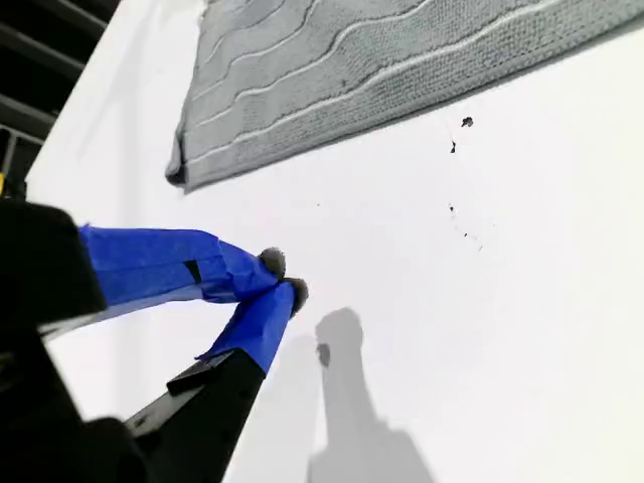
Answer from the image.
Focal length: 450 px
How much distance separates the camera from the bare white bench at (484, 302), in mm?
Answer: 121
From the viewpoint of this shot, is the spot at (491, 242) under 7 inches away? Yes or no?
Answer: yes
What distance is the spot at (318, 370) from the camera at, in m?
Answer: 0.16
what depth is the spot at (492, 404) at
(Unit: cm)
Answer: 11
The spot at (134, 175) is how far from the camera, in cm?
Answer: 37
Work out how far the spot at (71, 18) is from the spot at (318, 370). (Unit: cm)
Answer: 268
